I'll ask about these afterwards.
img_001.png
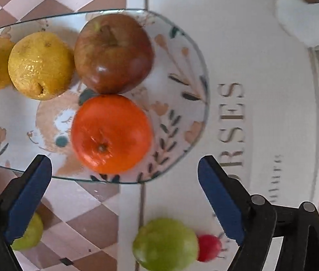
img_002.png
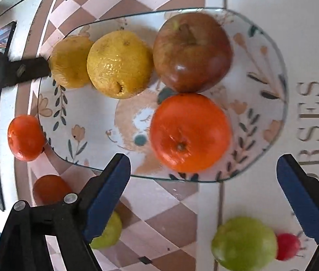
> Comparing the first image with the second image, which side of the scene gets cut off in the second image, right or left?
Right.
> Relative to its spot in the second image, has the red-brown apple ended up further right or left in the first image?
Left.
